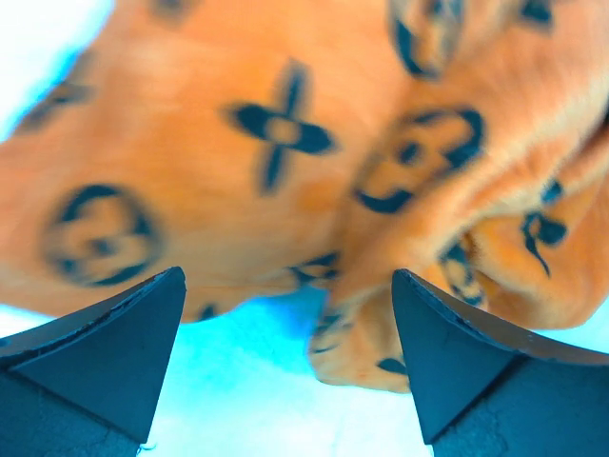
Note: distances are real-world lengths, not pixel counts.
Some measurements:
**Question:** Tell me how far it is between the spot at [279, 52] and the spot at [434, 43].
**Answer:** Around 79 mm.

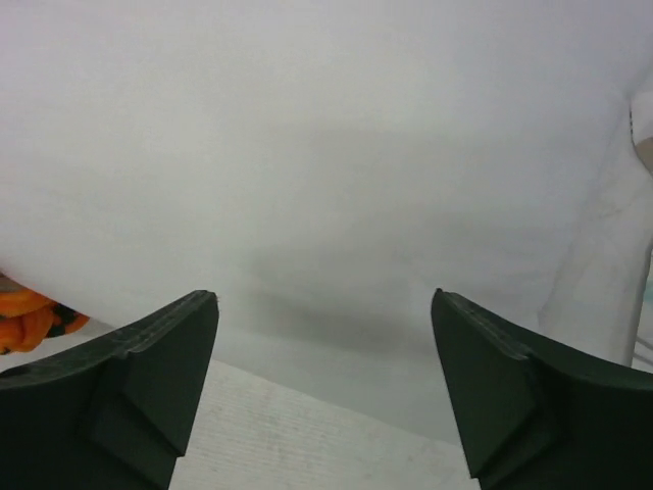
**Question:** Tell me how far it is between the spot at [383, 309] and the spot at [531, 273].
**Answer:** Around 125 mm.

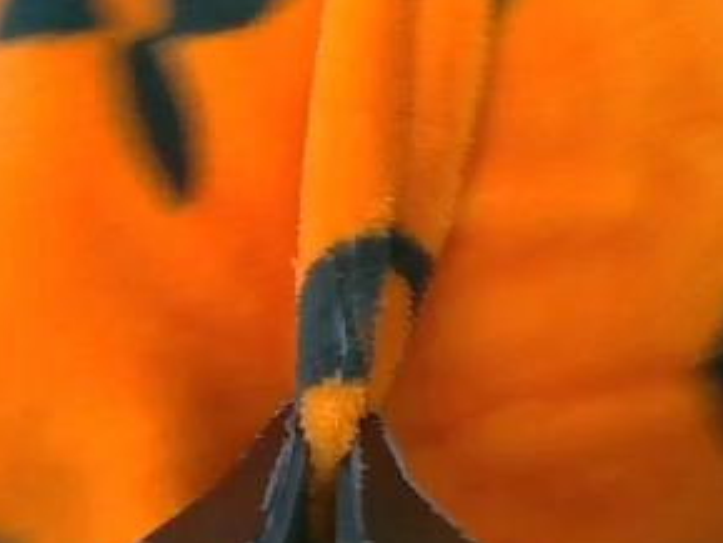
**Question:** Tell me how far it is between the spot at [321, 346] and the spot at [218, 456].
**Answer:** Around 28 mm.

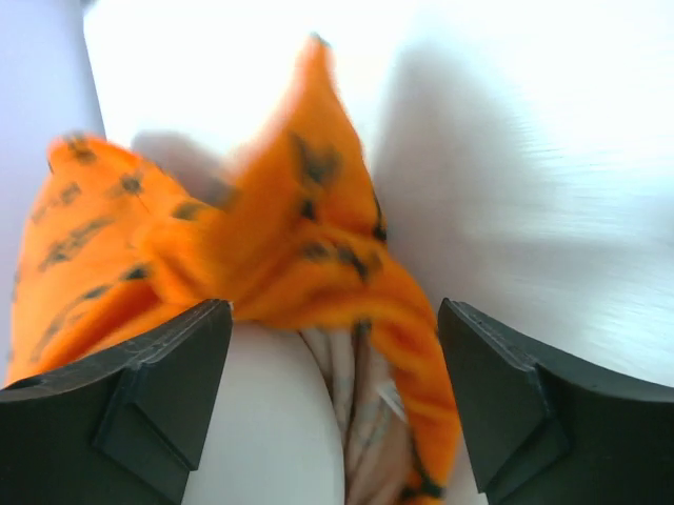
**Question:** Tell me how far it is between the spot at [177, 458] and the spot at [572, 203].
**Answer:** Around 191 mm.

